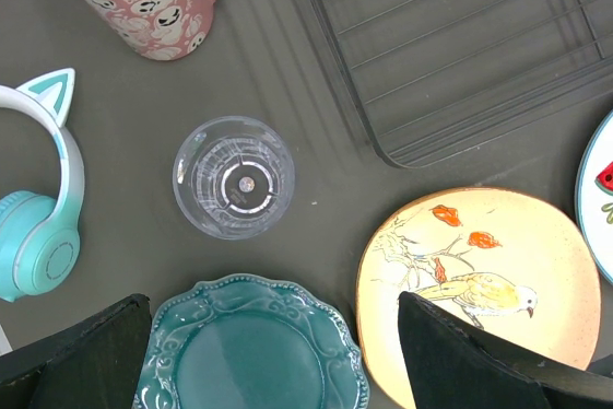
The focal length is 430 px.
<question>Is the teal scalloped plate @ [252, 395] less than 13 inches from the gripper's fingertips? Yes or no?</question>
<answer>yes</answer>
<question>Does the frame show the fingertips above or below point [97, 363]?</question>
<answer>above</answer>
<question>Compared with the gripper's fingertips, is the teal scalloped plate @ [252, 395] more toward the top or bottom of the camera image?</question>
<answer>bottom</answer>
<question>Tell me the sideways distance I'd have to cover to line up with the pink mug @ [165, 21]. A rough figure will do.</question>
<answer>left: 3 inches</answer>
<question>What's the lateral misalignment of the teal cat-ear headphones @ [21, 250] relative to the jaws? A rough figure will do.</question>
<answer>left: 7 inches</answer>
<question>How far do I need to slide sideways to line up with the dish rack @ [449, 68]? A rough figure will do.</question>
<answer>right: 6 inches</answer>
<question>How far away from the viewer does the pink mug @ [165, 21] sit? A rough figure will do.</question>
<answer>approximately 12 inches</answer>
